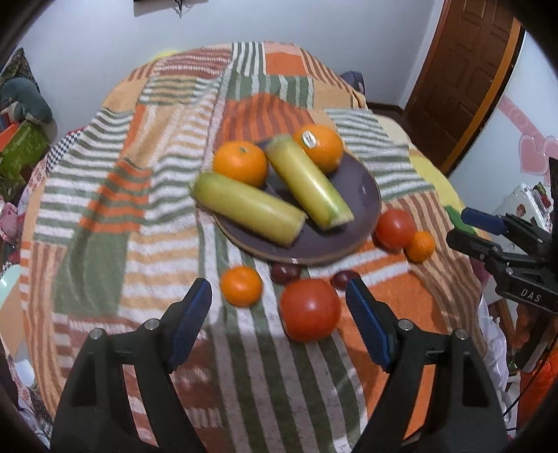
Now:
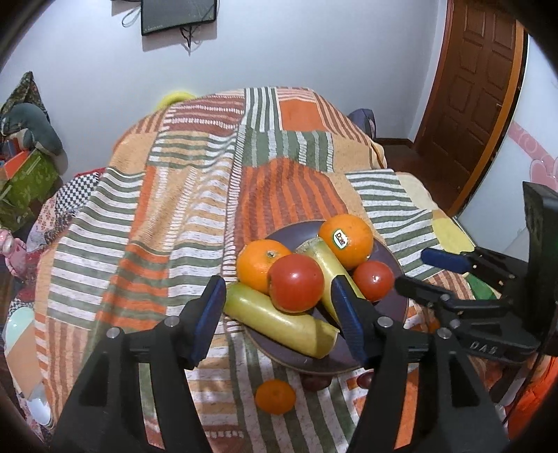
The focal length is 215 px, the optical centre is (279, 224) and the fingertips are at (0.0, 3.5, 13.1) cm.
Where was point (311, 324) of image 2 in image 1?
[277, 203]
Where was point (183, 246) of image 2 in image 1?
[166, 158]
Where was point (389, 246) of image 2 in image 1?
[362, 163]
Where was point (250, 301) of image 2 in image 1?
[220, 185]
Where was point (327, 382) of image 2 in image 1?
[297, 271]
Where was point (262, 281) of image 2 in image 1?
[234, 169]
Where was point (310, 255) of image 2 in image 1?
[280, 150]
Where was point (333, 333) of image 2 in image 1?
[300, 214]
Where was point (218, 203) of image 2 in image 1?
[202, 126]
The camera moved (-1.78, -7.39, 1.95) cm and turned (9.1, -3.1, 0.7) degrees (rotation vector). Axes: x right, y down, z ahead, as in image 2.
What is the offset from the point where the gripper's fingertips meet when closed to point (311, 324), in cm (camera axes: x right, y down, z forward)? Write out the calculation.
Match in image 1: (277, 203)
Lens distortion: too large to triangulate
Estimated depth ≈ 16.9 cm
Right of the camera ≈ 2.7 cm
Down from the camera ≈ 8.6 cm
From the fingertips = (right, down, depth) - fingertips = (2.7, 8.6, 16.9) - (0.0, 3.5, 13.1) = (2.7, 5.1, 3.8) cm
Between the fingers? no
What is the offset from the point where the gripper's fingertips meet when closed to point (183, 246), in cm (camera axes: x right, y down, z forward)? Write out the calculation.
Match in image 1: (166, 158)
Lens distortion: too large to triangulate
Estimated depth ≈ 24.8 cm
Right of the camera ≈ -12.0 cm
Down from the camera ≈ 2.7 cm
From the fingertips = (right, down, depth) - fingertips = (-12.0, 2.7, 24.8) - (0.0, 3.5, 13.1) = (-12.0, -0.8, 11.7) cm
Between the fingers? no
